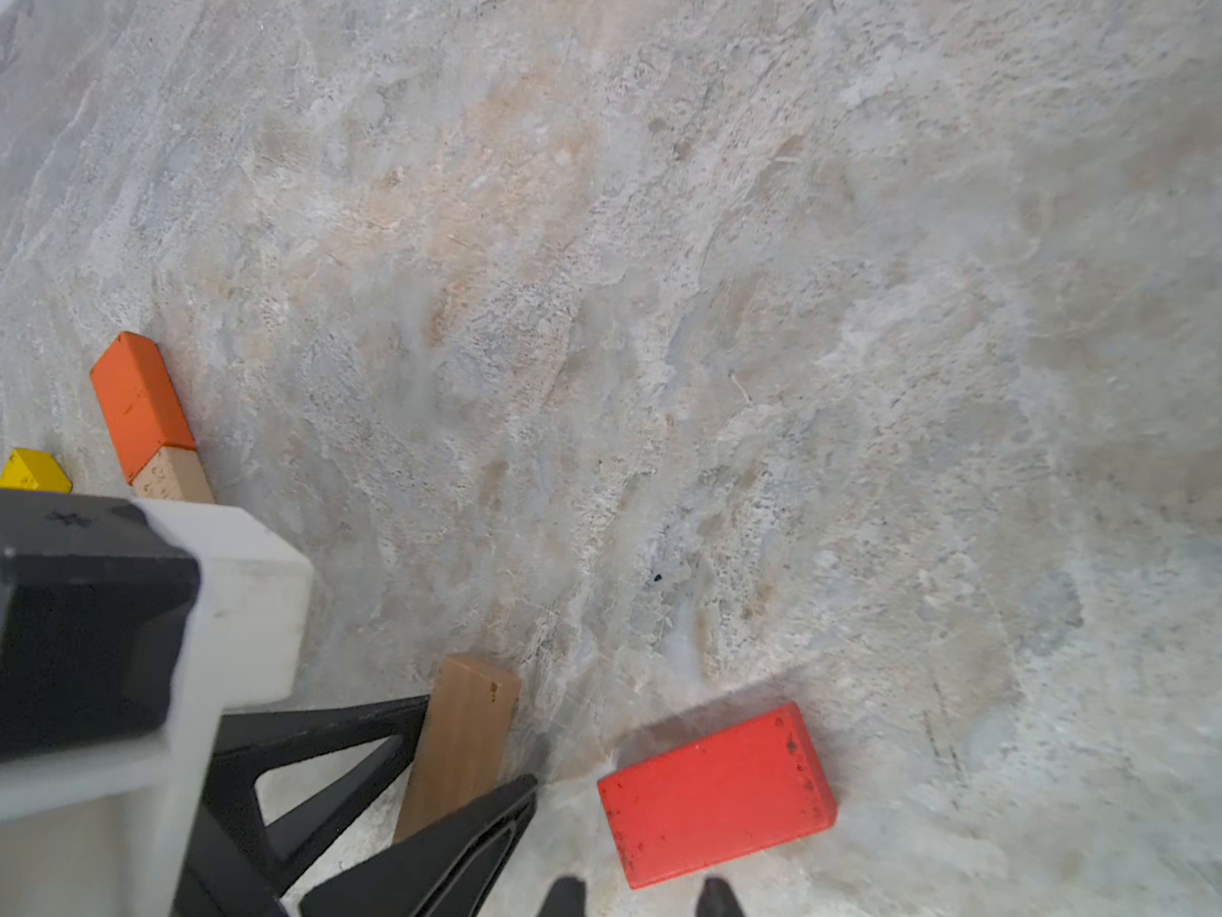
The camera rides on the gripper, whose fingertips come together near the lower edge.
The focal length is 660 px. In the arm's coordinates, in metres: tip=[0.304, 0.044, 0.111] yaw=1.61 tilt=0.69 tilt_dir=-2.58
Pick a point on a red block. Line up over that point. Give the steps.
Red block: pixel (736, 794)
Where the gripper would land: (774, 783)
Offset right in the picture ≈ -0.011 m
Offset up in the picture ≈ -0.004 m
Picture right, in the arm's axes = (cos(yaw), sin(yaw)) = (cos(1.61), sin(1.61)) = (-0.039, 0.999)
Picture up, in the arm's axes = (-sin(yaw), cos(yaw)) = (-0.999, -0.039)
Move = offset right × picture right + offset up × picture up = -0.011 × (-0.039, 0.999) + (-0.004) × (-0.999, -0.039) = (0.004, -0.011) m
New position = tip + move = (0.304, 0.044) + (0.004, -0.011) = (0.308, 0.033) m
Length of the move = √(0.004² + (-0.011)²) = 0.012 m
Lined up before moving (within 0.02 m)? 0.012 < 0.02, so yes
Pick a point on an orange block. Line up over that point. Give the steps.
Orange block: pixel (132, 383)
Where the gripper would land: (774, 783)
Offset right in the picture ≈ -0.278 m
Offset up in the picture ≈ 0.135 m
Picture right, in the arm's axes = (cos(yaw), sin(yaw)) = (cos(1.61), sin(1.61)) = (-0.039, 0.999)
Picture up, in the arm's axes = (-sin(yaw), cos(yaw)) = (-0.999, -0.039)
Move = offset right × picture right + offset up × picture up = -0.278 × (-0.039, 0.999) + 0.135 × (-0.999, -0.039) = (-0.124, -0.283) m
New position = tip + move = (0.304, 0.044) + (-0.124, -0.283) = (0.180, -0.239) m
Length of the move = √((-0.124)² + (-0.283)²) = 0.309 m
Lined up before moving (within 0.02 m)? 0.309 ≥ 0.02, so no
